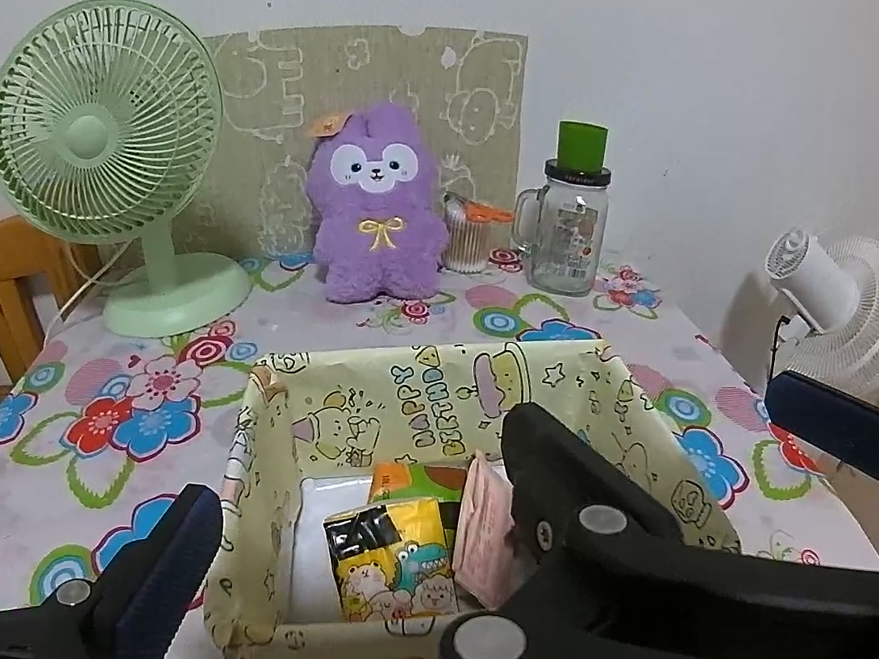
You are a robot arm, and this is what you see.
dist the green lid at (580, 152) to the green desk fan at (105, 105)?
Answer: Approximately 17.1 inches
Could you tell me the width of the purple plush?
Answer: Approximately 4.7 inches
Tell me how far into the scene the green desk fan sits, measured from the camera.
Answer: Approximately 11.5 inches
